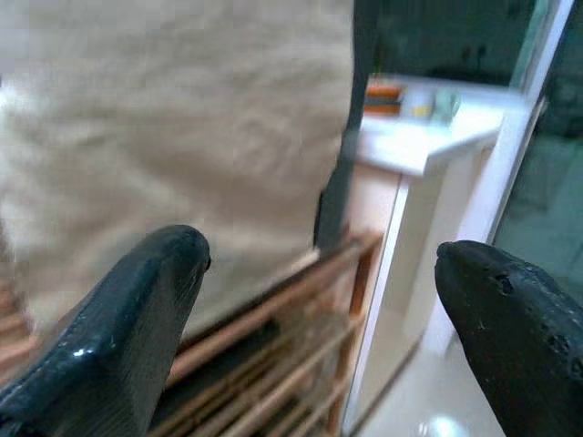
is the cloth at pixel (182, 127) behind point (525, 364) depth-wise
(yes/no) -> Yes
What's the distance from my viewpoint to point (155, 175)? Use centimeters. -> 27.5
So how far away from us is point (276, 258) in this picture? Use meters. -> 0.433
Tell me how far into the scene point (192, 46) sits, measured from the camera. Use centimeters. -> 26.1
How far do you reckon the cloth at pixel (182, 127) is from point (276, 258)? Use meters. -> 0.205
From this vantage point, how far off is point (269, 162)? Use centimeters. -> 36.0
